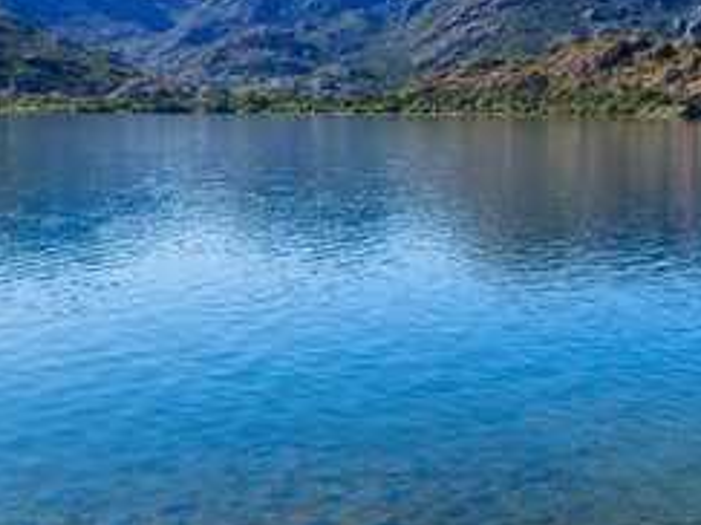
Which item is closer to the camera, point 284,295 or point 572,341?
point 572,341

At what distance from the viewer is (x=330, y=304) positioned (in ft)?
175

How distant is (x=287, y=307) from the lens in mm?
53011

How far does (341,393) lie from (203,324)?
13997 mm

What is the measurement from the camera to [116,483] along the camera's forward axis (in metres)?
30.4

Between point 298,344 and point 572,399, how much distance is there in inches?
564

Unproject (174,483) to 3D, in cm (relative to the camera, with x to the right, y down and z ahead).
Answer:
(-501, 651, 3011)

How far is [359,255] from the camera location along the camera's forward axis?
6850 cm

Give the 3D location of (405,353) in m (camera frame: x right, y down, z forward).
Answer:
(2.56, 4.07, 43.49)

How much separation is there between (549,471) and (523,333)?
1747 centimetres

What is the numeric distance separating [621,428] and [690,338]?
1303 cm

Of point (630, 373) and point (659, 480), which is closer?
point (659, 480)

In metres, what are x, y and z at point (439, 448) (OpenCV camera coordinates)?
(3.00, 6.08, 31.73)

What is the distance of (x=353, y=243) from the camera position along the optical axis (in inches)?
2910

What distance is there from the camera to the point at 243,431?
113 feet

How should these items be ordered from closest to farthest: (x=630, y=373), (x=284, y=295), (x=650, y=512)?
(x=650, y=512) < (x=630, y=373) < (x=284, y=295)

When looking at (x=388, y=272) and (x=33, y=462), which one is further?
(x=388, y=272)

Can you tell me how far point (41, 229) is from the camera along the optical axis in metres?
83.9

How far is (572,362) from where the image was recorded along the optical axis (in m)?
41.1

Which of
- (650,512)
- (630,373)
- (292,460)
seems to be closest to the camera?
(650,512)

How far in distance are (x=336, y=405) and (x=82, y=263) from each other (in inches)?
1404

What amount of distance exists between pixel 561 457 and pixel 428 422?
559 centimetres

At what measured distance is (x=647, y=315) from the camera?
48.5m
